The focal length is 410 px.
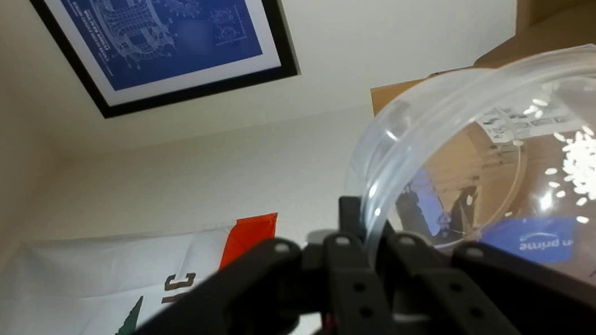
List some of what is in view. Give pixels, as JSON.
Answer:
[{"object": "bowl", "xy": [417, 143]}]

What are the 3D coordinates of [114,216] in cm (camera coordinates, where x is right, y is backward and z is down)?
(-57.5, -126.4, 15.3)

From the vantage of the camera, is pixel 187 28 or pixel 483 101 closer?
pixel 483 101

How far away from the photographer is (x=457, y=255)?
124 mm

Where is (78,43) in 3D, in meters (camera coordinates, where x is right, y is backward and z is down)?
(-0.738, -1.365, -0.418)

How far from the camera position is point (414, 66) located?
1368mm

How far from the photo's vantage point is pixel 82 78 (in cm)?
143.4

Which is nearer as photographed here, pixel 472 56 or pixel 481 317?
pixel 481 317

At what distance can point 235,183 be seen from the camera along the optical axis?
1253 millimetres

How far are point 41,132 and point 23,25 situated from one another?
40.6cm

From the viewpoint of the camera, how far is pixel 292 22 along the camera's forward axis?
1.31 m

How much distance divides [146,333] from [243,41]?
1335mm

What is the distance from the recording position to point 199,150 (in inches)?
57.53

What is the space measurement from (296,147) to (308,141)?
4.7 cm

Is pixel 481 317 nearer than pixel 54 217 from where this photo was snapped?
Yes

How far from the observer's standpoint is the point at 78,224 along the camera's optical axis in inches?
50.35

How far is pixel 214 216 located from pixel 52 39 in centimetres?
84.5

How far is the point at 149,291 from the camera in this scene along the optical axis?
98.8 centimetres
